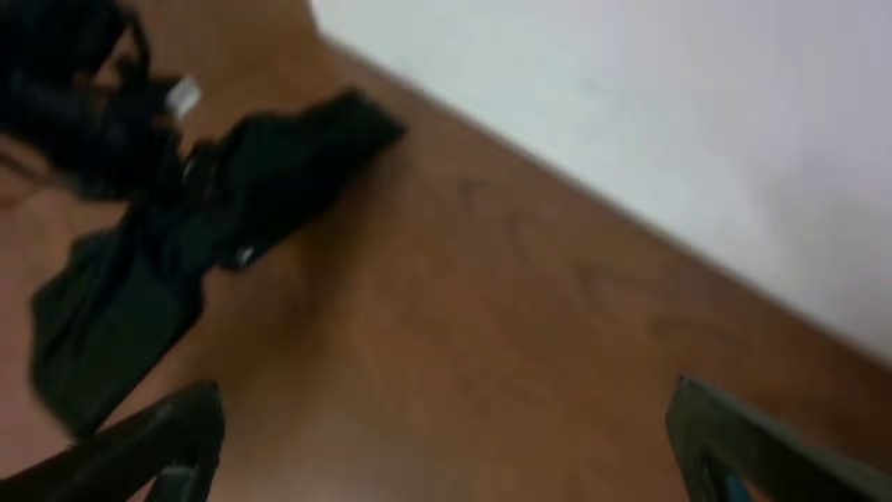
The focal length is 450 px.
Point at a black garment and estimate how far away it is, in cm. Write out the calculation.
Position in the image: (119, 306)
Edge pixels: (35, 385), (332, 100)
Size in pixels = sqrt((332 - 35)**2 + (385 - 100)**2) = 412 px
Real size ~ 54.2 cm
Distance from the camera = focal length * real size / size in pixels = 450 * 54.2 / 412 = 59.2 cm
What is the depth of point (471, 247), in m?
0.555
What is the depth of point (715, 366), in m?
0.435
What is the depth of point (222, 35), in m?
0.956
